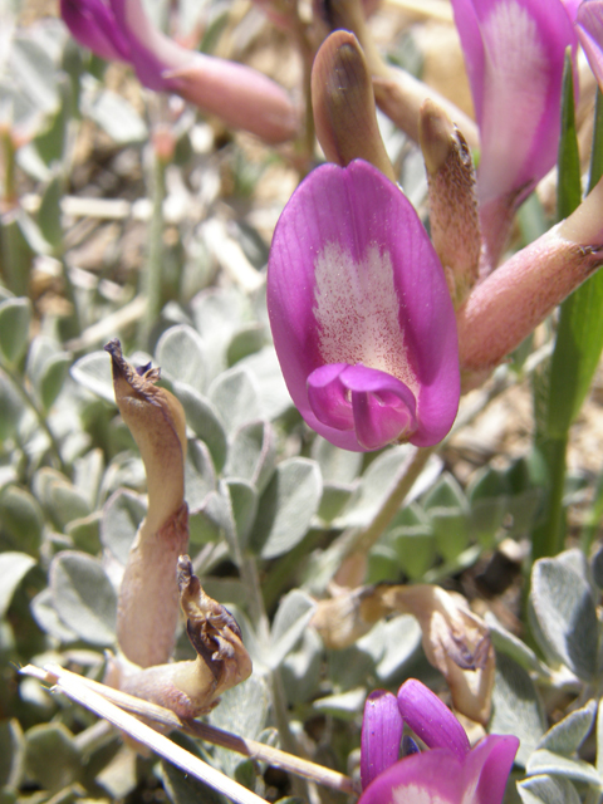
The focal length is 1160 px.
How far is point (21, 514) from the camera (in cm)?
8.8
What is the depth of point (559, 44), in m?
0.067
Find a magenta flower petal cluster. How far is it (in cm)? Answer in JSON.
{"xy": [363, 313], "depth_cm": 6.0}
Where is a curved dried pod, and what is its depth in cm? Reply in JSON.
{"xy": [160, 520], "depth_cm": 6.8}
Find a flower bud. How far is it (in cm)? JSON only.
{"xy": [451, 200], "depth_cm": 6.4}
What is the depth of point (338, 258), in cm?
5.9
